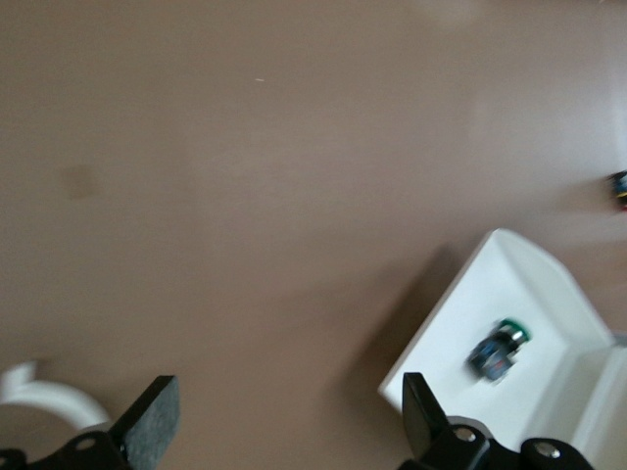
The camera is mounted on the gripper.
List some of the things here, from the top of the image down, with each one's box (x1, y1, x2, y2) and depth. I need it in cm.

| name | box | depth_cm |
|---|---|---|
| white plastic box | [379, 229, 627, 470] | 55.5 |
| white curved plastic object | [0, 361, 110, 430] | 32.7 |

